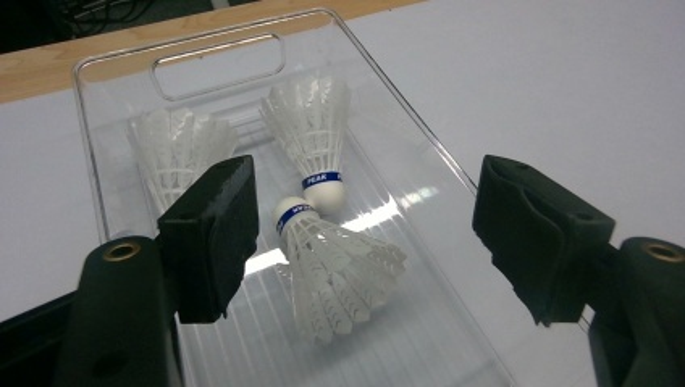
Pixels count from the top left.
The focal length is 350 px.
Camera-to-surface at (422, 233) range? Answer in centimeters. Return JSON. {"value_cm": 23.3}
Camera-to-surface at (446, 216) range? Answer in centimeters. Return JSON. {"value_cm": 24.1}
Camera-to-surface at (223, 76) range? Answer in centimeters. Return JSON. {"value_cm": 30.1}
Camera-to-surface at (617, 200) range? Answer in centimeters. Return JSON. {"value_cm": 25.9}
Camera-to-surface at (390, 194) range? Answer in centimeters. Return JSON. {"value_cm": 24.8}
